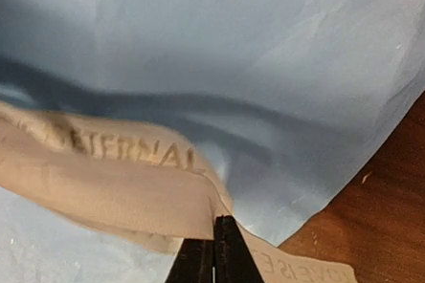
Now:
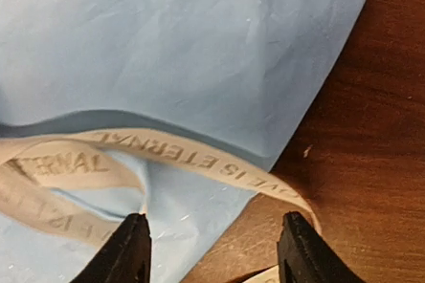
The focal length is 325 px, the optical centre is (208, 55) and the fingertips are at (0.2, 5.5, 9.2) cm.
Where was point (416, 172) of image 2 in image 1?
out of view
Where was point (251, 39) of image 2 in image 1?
[393, 65]
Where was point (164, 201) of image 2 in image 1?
[238, 205]
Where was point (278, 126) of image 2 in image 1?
[366, 152]
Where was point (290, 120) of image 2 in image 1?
[372, 149]
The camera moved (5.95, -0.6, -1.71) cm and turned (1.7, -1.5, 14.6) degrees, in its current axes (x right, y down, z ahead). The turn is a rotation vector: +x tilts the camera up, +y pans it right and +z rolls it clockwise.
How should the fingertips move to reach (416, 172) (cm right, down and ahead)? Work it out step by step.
Same point in image 1: out of view, so can't triangulate
Depth by eye ~ 17.2 cm
Right of the camera ~ 13.6 cm
Down from the camera ~ 7.6 cm
From the fingertips = (right, down, depth) - fingertips = (13.6, 7.6, 17.2) - (0.2, 5.5, 9.2) = (13.4, 2.1, 8.0) cm
Would closing now pinch that exact spot? no
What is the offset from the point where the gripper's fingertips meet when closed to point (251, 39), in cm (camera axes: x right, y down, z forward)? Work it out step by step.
Same point in image 1: (393, 65)
Lens distortion: too large to triangulate
Depth by eye ~ 13.7 cm
Right of the camera = (x - centre x) * depth / focal length = (251 - 208) * 13.7 / 325 = 1.8 cm
Down from the camera = (y - centre y) * depth / focal length = (39 - 55) * 13.7 / 325 = -0.7 cm
From the fingertips = (right, down, depth) - fingertips = (1.8, -0.7, 13.7) - (0.2, 5.5, 9.2) = (1.6, -6.2, 4.5) cm
Would closing now pinch that exact spot? no
